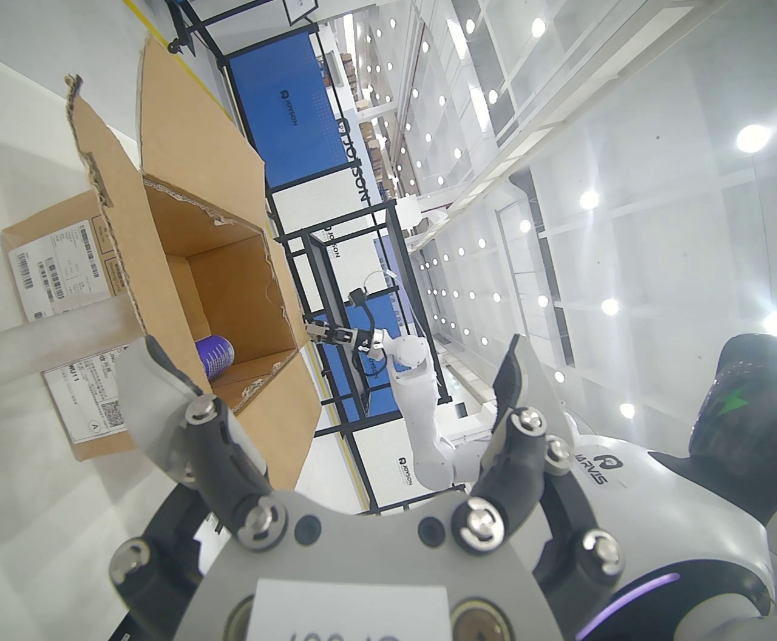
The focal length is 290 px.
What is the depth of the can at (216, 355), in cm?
44.3
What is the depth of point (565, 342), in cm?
436.3
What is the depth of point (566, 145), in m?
3.13
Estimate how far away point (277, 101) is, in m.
3.04
